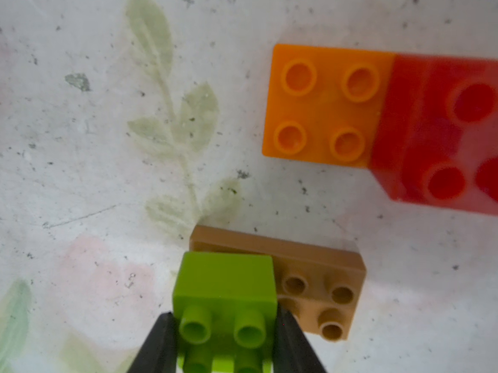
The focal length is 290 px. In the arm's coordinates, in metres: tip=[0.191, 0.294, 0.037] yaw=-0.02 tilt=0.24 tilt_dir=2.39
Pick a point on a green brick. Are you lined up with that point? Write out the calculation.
Green brick: pixel (225, 281)
Where the gripper would land: (222, 327)
Error right in the picture ~ 0.001 m
Error up in the picture ~ 0.015 m
Picture right, in the arm's axes = (cos(yaw), sin(yaw)) = (cos(-0.02), sin(-0.02)) = (1.000, -0.020)
Picture up, in the arm's axes = (-sin(yaw), cos(yaw)) = (0.020, 1.000)
Move = error right * picture right + error up * picture up = 0.001 * (1.000, -0.020) + 0.015 * (0.020, 1.000) = (0.001, 0.015) m
Target = tip + move = (0.191, 0.294) + (0.001, 0.015) = (0.192, 0.309) m
Length of the move = sqrt(0.001**2 + 0.015**2) = 0.015 m
Lined up (within 0.02 m)? 0.015 < 0.02, so yes
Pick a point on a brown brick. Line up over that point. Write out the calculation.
Brown brick: pixel (326, 294)
Where the gripper would land: (222, 327)
Error right in the picture ~ 0.034 m
Error up in the picture ~ 0.005 m
Picture right, in the arm's axes = (cos(yaw), sin(yaw)) = (cos(-0.02), sin(-0.02)) = (1.000, -0.020)
Picture up, in the arm's axes = (-sin(yaw), cos(yaw)) = (0.020, 1.000)
Move = error right * picture right + error up * picture up = 0.034 * (1.000, -0.020) + 0.005 * (0.020, 1.000) = (0.034, 0.004) m
Target = tip + move = (0.191, 0.294) + (0.034, 0.004) = (0.225, 0.298) m
Length of the move = sqrt(0.034**2 + 0.004**2) = 0.034 m
Already lined up (within 0.02 m)? 0.034 >= 0.02, so no
